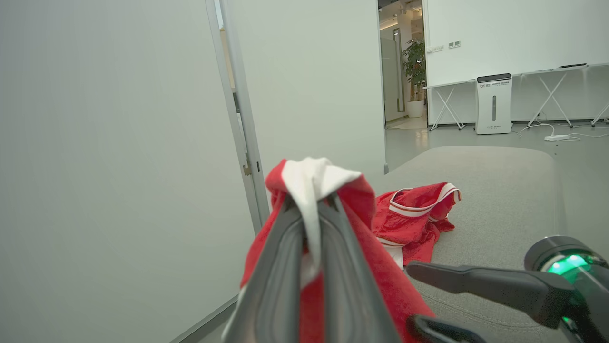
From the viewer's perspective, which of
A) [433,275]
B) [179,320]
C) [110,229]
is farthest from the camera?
[179,320]

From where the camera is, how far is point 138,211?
0.571 meters

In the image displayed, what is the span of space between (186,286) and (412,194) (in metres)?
0.662

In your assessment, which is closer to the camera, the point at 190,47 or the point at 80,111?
the point at 80,111

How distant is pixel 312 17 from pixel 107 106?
795mm

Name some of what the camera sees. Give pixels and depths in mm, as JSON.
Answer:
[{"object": "white appliance", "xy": [494, 102], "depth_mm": 2471}, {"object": "seat", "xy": [500, 190], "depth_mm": 611}]

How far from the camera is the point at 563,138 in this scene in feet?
6.708

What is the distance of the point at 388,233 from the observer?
0.430m

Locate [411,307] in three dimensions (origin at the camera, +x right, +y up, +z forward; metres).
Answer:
(0.049, -0.065, 0.104)

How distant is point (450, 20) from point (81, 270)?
148.33 inches

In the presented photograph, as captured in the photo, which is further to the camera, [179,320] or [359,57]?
[359,57]

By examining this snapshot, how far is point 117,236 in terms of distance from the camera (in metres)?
0.540

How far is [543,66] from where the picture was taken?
91.79 inches

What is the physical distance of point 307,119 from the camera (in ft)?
3.171

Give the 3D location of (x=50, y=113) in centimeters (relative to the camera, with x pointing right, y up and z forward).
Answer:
(-51.9, 10.4, 44.4)

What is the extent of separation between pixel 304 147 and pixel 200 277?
1.911ft

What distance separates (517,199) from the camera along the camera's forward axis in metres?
0.556

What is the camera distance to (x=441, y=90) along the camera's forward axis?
10.294 ft
